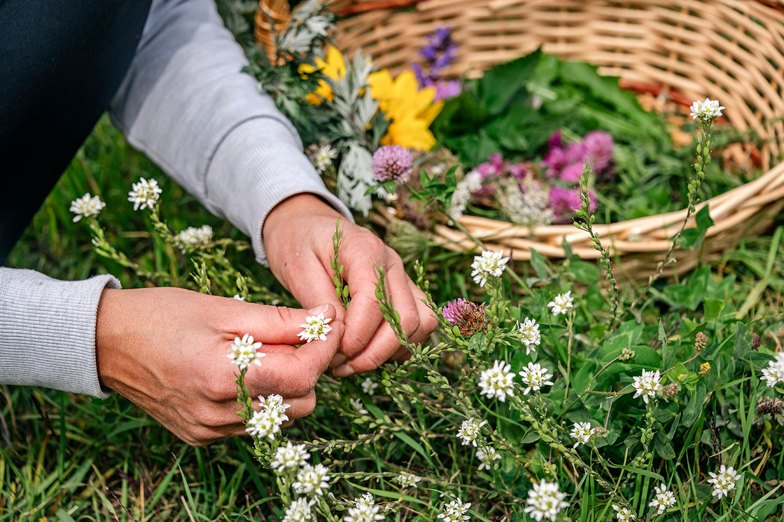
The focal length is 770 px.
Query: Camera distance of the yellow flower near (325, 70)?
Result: 53.2cm
